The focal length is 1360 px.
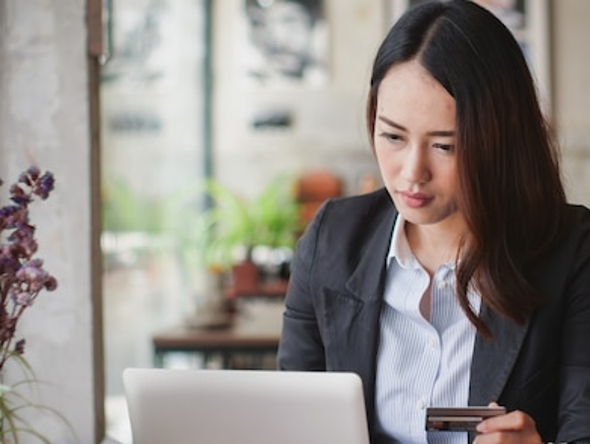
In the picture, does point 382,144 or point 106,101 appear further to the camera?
point 106,101

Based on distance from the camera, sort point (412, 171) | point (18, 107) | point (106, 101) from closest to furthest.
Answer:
point (412, 171)
point (18, 107)
point (106, 101)

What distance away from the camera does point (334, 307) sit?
2.41 metres

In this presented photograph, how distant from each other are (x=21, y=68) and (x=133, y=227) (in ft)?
8.97

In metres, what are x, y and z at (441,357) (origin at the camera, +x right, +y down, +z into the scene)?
(0.25, 0.23, 2.31)

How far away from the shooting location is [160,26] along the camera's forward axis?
6.48 meters

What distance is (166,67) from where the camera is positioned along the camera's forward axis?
667cm

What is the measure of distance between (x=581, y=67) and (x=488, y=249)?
222 inches

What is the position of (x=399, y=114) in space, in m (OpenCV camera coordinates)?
(0.17, -0.18, 2.22)

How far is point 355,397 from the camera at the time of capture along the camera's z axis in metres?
1.75

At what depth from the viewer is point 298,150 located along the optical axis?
7.79 m

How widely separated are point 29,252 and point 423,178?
0.70 metres

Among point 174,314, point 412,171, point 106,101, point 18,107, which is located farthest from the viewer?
point 174,314

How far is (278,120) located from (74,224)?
4.65m

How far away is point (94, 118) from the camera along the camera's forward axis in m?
3.24

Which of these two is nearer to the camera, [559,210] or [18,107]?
[559,210]

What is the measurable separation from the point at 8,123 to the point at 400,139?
130 centimetres

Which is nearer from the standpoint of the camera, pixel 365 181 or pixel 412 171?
pixel 412 171

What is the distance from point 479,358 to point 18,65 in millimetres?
1451

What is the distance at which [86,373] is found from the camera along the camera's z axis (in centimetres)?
320

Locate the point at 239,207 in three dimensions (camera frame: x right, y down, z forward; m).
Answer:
(-0.32, -0.08, 7.69)

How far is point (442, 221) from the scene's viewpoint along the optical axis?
238cm

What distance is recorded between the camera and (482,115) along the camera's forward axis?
2.20 m
